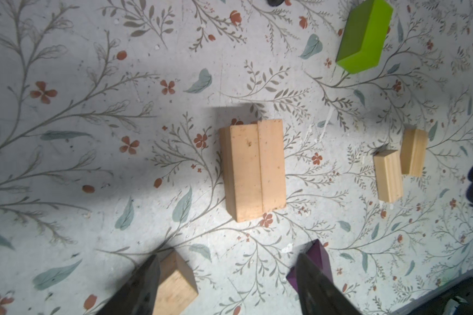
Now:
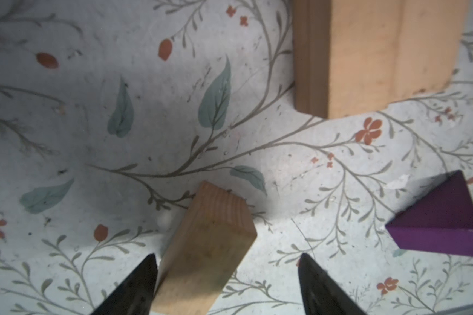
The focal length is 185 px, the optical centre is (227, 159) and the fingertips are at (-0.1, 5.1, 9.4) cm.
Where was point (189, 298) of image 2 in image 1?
out of view
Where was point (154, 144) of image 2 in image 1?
[143, 233]
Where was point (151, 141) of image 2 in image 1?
[141, 231]
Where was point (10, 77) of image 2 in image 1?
[61, 198]
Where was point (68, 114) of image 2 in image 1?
[91, 218]
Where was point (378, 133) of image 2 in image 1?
[271, 221]
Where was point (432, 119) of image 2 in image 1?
[297, 212]
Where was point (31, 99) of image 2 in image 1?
[70, 209]
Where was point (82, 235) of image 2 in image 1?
[74, 305]
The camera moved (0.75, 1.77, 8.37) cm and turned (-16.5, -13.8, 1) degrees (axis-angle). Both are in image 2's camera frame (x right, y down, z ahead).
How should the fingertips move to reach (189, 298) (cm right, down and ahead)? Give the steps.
In image 1: out of view, so can't triangulate
Depth ≈ 9.2 cm
Right of the camera ≈ -1.9 cm
Down from the camera ≈ 6.5 cm
Offset = (right, down, depth) − fingertips = (-1.9, 6.5, 9.2) − (-0.1, 5.1, 9.4) = (-1.8, 1.4, -0.2) cm
Between the fingers? maybe
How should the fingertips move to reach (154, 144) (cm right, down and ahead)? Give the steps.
In image 1: (143, 233)
Lens distortion: small
Without the rotation = (143, 233) rotated by (16.5, 13.8, -1) degrees = (197, 174)
Parallax in x = 197 − 154 = 43 px
Pixels from centre = 197 − 227 = -30 px
Depth = (focal length × move right − pixels from centre × move ahead) / parallax = (185 × 0.75 − (-30) × 8.37) / 43 = (138.75 − (-251.1)) / 43 = 389.85 / 43 = 9.1 cm
Right of the camera = (x − centre x) × depth / focal length = (154 − 227) × 9.1 / 185 = -3.6 cm
Down from the camera = (y − centre y) × depth / focal length = (144 − 159) × 9.1 / 185 = -0.7 cm
Offset = (right, down, depth) − fingertips = (-3.6, -0.7, 9.1) − (-0.1, 5.1, 9.4) = (-3.5, -5.8, -0.3) cm
Between the fingers? no
